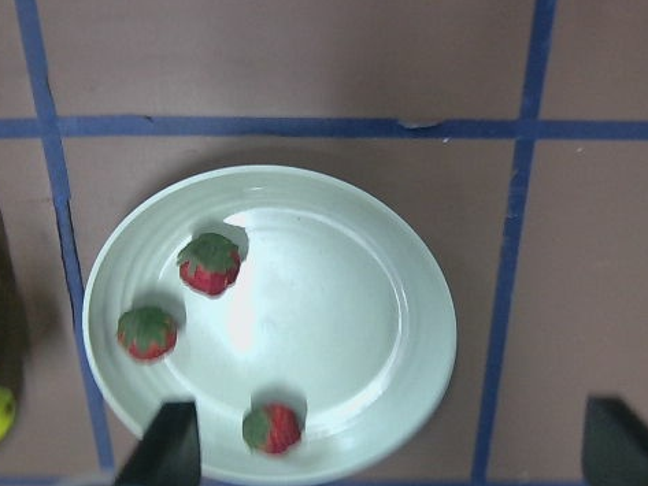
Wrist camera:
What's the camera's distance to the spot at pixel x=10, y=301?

Somewhere near 36.5cm.

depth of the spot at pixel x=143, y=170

Roughly 33.2cm from the viewpoint.

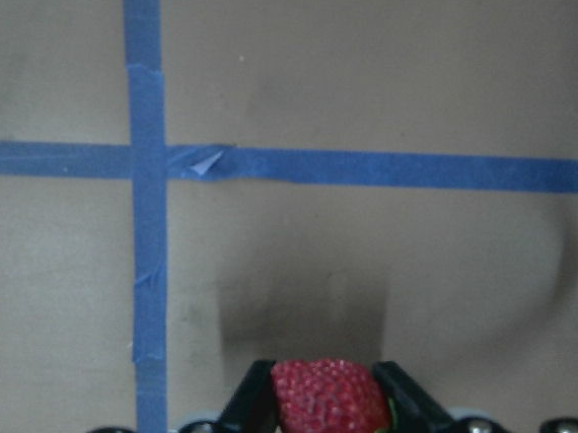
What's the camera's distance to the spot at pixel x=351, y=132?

Somewhere near 13.6cm.

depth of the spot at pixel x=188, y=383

Roughly 15.2cm from the viewpoint.

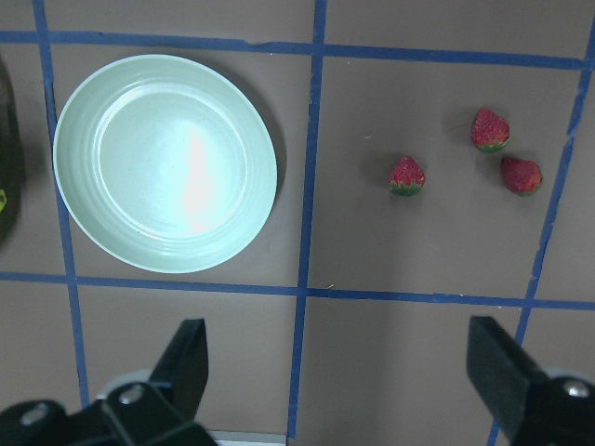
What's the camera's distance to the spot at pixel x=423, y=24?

Somewhere near 37.1cm.

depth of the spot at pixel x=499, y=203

Roughly 42.3cm from the viewpoint.

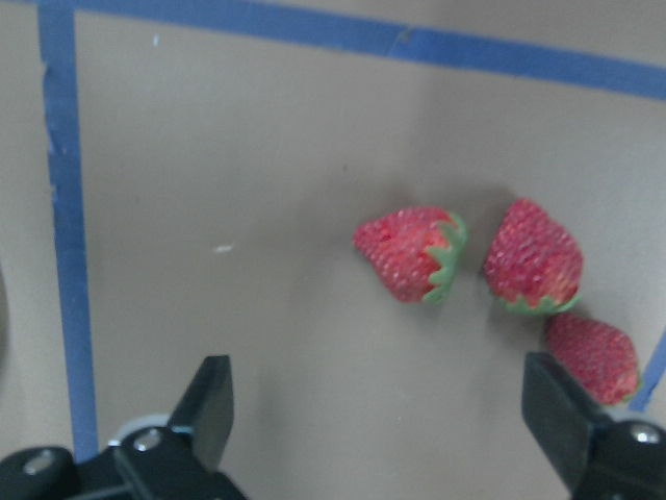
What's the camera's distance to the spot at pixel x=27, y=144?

Somewhere near 15.0cm.

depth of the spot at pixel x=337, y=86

Roughly 15.2cm from the viewpoint.

